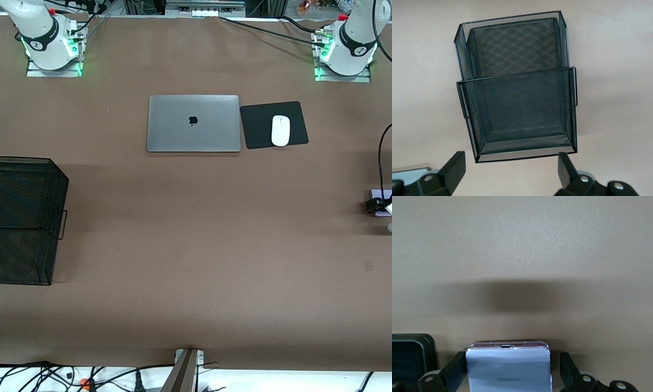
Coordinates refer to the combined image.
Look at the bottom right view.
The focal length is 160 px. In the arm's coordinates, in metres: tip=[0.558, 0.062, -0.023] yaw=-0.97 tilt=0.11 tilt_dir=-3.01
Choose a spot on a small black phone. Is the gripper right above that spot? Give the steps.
Small black phone: at (408, 356)
Going straight down, the gripper lands at: (513, 355)
Error right in the image ≈ -0.093 m
Error up in the image ≈ 0.013 m
Image right, in the arm's axes = (cos(yaw), sin(yaw)) = (cos(-0.97), sin(-0.97)) = (0.565, -0.825)
Image up, in the arm's axes = (-sin(yaw), cos(yaw)) = (0.825, 0.565)
Move = error right × image right + error up × image up = -0.093 × (0.565, -0.825) + 0.013 × (0.825, 0.565) = (-0.042, 0.084) m
Goal = tip + move = (0.558, 0.062) + (-0.042, 0.084) = (0.516, 0.146) m
Length of the move = √((-0.042)² + 0.084²) = 0.094 m
Lined up (within 0.02 m)? 0.094 ≥ 0.02, so no
